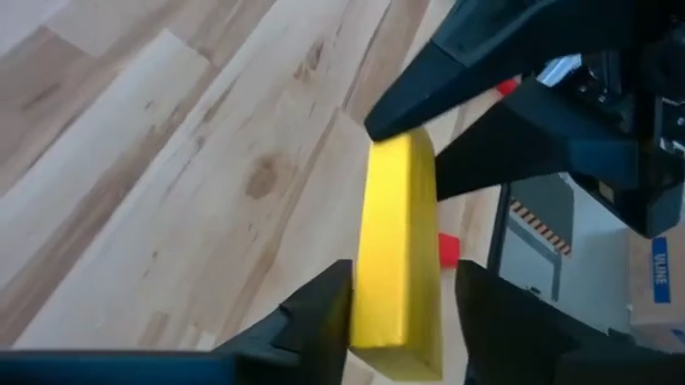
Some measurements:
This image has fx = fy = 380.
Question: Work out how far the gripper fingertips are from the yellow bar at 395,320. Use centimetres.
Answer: My estimate: 2.5 centimetres.

